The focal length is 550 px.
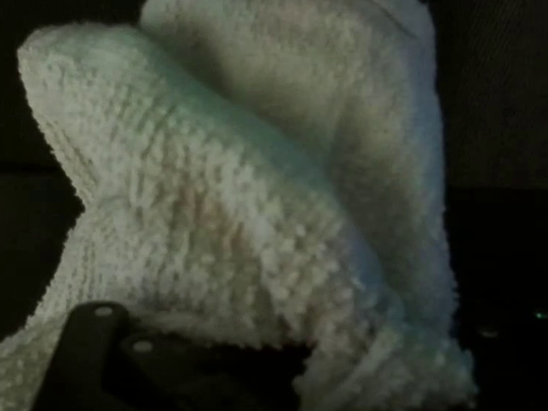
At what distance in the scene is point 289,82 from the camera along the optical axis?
0.458 feet

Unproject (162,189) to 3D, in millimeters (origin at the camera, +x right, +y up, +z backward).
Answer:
(-25, 4, -124)

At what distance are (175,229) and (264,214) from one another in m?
0.021

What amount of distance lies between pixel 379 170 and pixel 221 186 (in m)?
0.040

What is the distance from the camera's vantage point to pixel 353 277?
4.36 inches

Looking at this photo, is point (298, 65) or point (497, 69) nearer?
point (298, 65)

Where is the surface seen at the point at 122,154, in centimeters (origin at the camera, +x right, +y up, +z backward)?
(-3.5, 1.2, -12.7)

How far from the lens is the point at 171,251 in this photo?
121mm

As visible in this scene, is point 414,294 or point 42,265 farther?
point 42,265

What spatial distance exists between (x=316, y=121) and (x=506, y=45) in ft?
2.431

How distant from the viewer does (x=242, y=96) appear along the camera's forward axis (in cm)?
14.1

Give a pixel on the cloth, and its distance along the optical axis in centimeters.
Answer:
[210,234], 12.1 centimeters

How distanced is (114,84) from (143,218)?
0.034 meters

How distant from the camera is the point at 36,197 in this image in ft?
0.680

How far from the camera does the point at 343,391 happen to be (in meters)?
0.101

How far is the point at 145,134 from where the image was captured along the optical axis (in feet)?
0.411

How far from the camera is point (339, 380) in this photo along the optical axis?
0.105 metres

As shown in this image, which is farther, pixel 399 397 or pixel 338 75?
pixel 338 75
